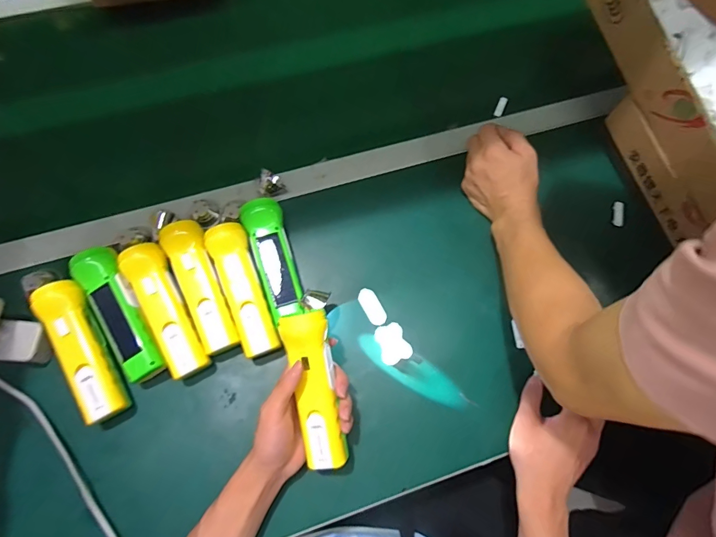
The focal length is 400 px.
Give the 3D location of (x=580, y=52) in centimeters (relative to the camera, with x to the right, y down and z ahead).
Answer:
(57.3, -55.4, 104.0)

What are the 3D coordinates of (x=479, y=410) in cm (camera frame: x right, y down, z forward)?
(14.6, 17.0, 47.6)

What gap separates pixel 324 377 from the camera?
0.414m

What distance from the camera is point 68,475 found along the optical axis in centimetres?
44.8

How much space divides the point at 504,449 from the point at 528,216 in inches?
10.83

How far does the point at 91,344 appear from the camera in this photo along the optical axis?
0.455 metres

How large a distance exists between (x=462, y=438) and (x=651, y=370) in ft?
0.926

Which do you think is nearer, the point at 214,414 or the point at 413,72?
the point at 214,414

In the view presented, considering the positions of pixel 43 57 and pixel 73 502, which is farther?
pixel 43 57

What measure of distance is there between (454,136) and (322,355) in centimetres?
38.8

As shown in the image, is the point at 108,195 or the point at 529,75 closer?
the point at 108,195

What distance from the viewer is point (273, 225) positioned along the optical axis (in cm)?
50.2

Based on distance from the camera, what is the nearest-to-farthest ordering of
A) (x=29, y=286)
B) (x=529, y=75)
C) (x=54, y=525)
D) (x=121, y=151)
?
(x=54, y=525) → (x=29, y=286) → (x=121, y=151) → (x=529, y=75)

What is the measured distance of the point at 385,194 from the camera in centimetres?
58.4

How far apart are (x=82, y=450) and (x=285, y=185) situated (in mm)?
393

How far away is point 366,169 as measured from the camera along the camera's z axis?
1.956ft

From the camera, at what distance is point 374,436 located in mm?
469

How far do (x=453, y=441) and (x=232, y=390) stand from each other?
267 mm

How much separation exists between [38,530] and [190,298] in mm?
289

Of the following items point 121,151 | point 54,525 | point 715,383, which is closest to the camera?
point 715,383

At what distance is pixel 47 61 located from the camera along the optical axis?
0.797 m

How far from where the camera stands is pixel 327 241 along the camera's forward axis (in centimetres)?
55.0

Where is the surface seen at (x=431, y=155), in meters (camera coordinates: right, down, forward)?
(0.111, -0.170, 0.609)
